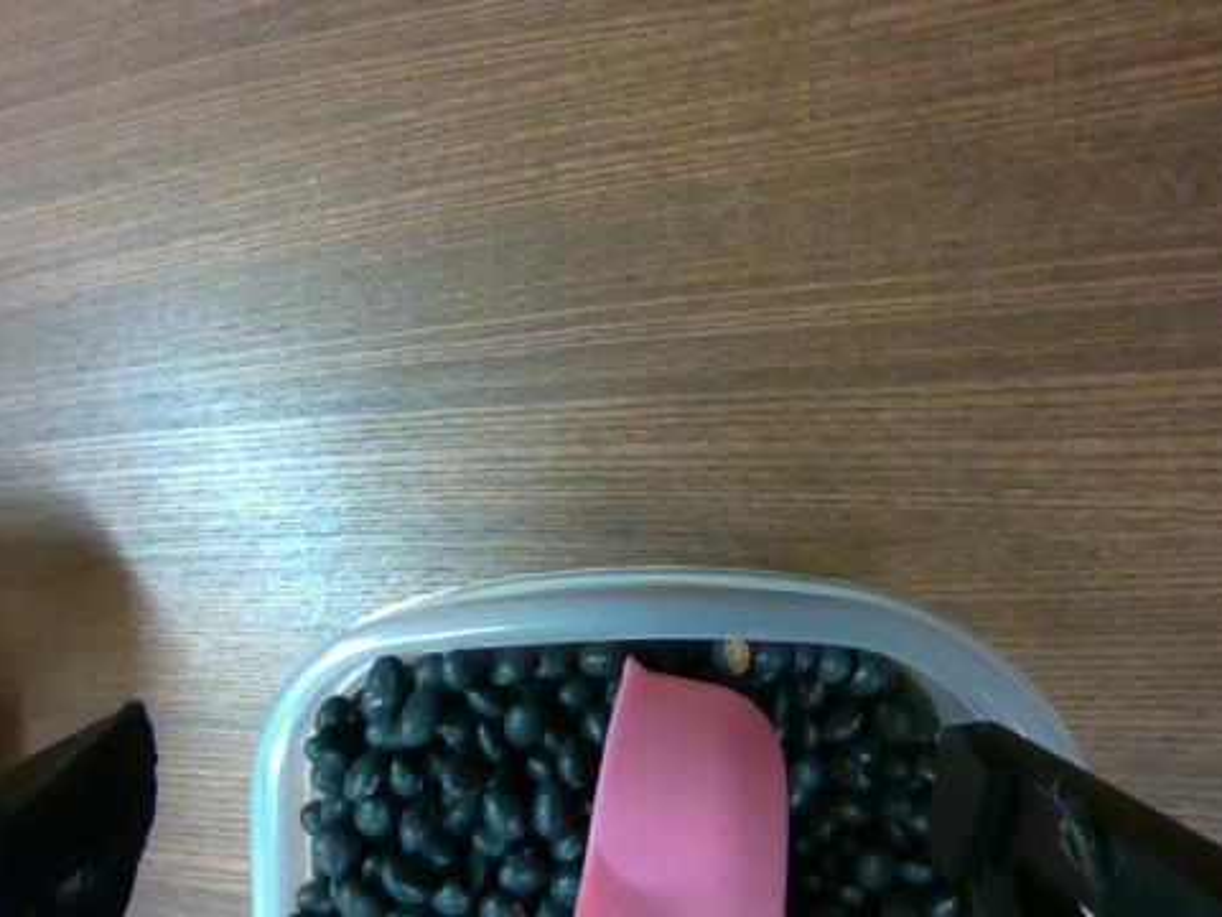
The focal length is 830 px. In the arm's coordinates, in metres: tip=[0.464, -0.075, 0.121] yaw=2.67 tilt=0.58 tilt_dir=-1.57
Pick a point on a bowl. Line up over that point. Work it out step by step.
Bowl: at (681, 602)
Spot straight below the gripper: (663, 663)
Error right in the image ≈ 0.004 m
Error up in the image ≈ 0.013 m
Image right, in the arm's axes = (cos(yaw), sin(yaw)) = (cos(2.67), sin(2.67)) = (-0.891, 0.454)
Image up, in the arm's axes = (-sin(yaw), cos(yaw)) = (-0.454, -0.891)
Move = error right × image right + error up × image up = 0.004 × (-0.891, 0.454) + 0.013 × (-0.454, -0.891) = (-0.009, -0.010) m
Target = tip + move = (0.464, -0.075) + (-0.009, -0.010) = (0.455, -0.085) m
Length of the move = √((-0.009)² + (-0.010)²) = 0.013 m
Lined up before the move (within 0.02 m)? 0.013 < 0.02, so yes
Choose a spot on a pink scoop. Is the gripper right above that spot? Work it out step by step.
Pink scoop: at (686, 836)
Spot straight below the gripper: (663, 663)
Error right in the image ≈ 0.006 m
Error up in the image ≈ -0.026 m
Image right, in the arm's axes = (cos(yaw), sin(yaw)) = (cos(2.67), sin(2.67)) = (-0.891, 0.454)
Image up, in the arm's axes = (-sin(yaw), cos(yaw)) = (-0.454, -0.891)
Move = error right × image right + error up × image up = 0.006 × (-0.891, 0.454) + (-0.026) × (-0.454, -0.891) = (0.006, 0.026) m
Target = tip + move = (0.464, -0.075) + (0.006, 0.026) = (0.470, -0.049) m
Length of the move = √(0.006² + 0.026²) = 0.027 m
Lined up (within 0.02 m)? 0.027 ≥ 0.02, so no
